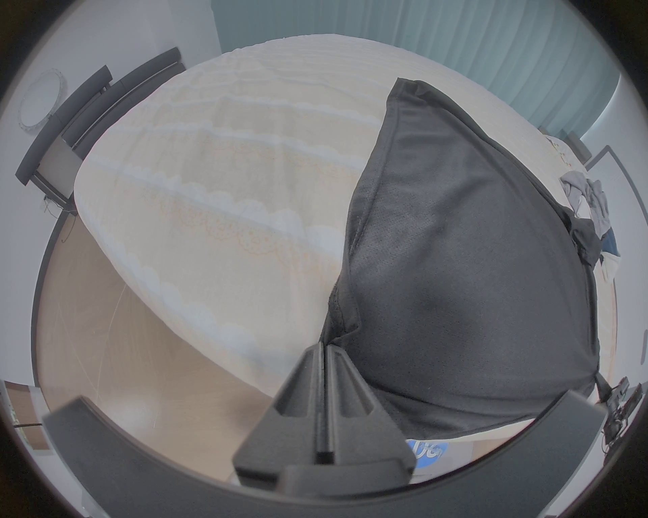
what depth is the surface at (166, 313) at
Roughly 0.099 meters from the viewpoint.
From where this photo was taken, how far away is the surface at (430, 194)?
0.123 meters.
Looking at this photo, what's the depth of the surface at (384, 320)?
Looks like 0.098 meters.
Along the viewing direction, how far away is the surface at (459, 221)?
About 0.118 meters from the camera.
